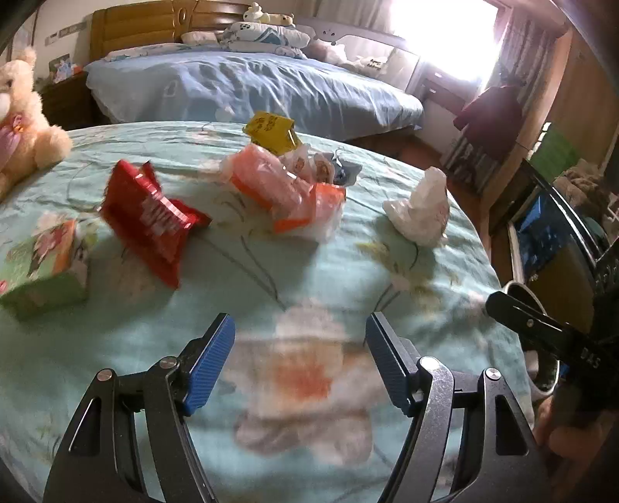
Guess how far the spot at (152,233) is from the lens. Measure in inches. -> Approximately 4.7 inches.
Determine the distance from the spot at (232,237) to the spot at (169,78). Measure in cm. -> ~41.3 centimetres
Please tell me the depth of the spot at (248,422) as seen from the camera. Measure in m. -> About 0.098 metres.
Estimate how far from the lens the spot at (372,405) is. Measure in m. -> 0.116 metres.
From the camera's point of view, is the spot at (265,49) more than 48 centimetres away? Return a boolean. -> true
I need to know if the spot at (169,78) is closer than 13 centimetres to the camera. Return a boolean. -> false
